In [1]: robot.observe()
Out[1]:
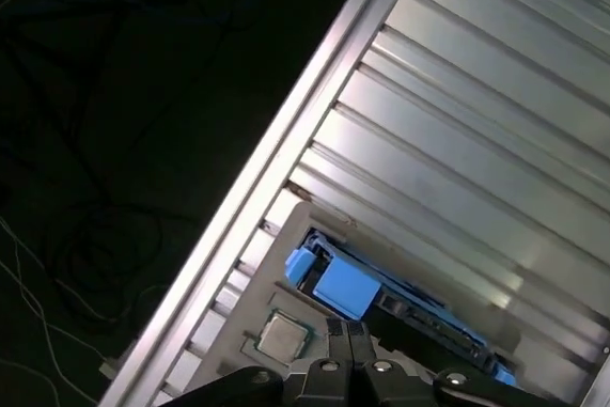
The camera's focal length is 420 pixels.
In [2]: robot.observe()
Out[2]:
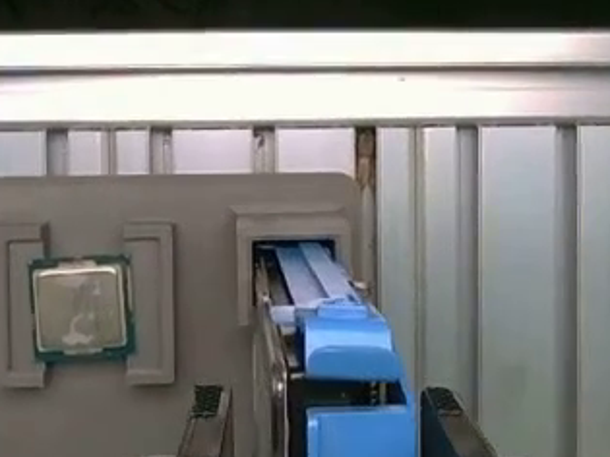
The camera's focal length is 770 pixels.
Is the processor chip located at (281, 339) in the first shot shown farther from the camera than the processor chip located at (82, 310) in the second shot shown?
Yes.

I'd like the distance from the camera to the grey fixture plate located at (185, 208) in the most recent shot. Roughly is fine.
11 inches.

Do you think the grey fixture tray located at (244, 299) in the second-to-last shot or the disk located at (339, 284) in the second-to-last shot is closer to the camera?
The disk.

